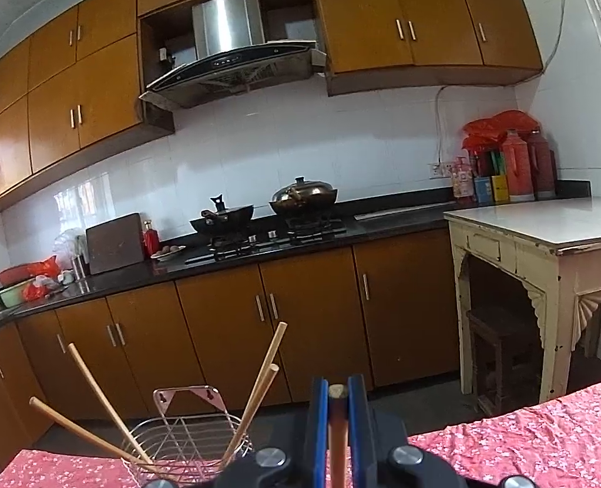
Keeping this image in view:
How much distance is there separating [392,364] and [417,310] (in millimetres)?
271

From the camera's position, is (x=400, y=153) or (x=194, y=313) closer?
(x=194, y=313)

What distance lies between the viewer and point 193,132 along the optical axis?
193.2 cm

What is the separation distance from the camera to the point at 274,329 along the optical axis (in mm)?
1473

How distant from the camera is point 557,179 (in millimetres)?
1529

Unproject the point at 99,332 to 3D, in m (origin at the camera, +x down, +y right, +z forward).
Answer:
(0.383, -0.981, 1.515)

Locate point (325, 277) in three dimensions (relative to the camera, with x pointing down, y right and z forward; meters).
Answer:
(0.132, 0.098, 1.427)

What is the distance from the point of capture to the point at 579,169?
1343 mm

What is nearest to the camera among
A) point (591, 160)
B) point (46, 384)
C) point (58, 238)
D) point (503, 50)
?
point (591, 160)

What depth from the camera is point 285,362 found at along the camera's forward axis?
1496 mm

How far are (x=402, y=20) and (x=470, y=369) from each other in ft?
5.35

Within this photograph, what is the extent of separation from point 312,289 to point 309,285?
0.064 ft

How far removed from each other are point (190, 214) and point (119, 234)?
46.0 cm

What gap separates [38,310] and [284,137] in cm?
161.7

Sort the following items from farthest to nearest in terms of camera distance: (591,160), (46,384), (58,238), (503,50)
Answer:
(58,238), (46,384), (503,50), (591,160)

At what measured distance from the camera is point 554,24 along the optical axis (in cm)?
119.8

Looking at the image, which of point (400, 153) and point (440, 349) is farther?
point (400, 153)

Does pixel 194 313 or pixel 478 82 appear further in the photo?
pixel 478 82

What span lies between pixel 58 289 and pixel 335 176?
177.0 cm

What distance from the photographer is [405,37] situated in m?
1.45

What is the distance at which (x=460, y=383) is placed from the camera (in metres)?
1.45

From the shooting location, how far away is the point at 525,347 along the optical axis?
948 millimetres

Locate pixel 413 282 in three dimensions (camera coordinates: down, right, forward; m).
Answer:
(0.149, 0.456, 1.409)
